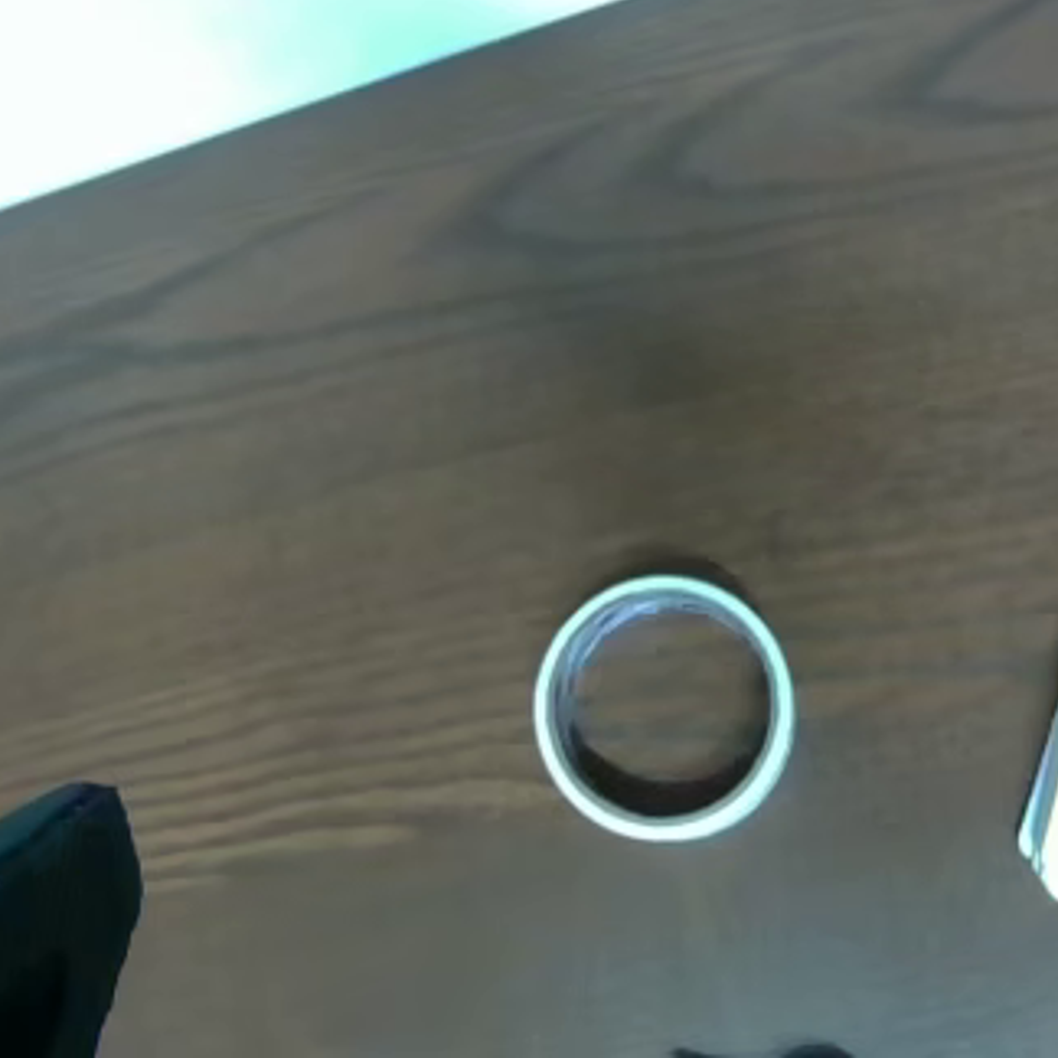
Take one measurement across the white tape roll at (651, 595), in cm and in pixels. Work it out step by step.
True size ≈ 9.0 cm
Edges: (662, 576), (662, 840)
Size in pixels = 840 - 576 = 264 px
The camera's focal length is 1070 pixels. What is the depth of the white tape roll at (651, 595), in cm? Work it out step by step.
Depth = focal length × true size / size in pixels = 1070 × 9.0 / 264 = 36.5 cm
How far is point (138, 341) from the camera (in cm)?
50.0
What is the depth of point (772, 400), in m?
0.423
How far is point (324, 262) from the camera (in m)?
0.492
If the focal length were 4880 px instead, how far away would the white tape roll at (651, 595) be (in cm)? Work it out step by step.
Depth = focal length × true size / size in pixels = 4880 × 9.0 / 264 = 166.4 cm
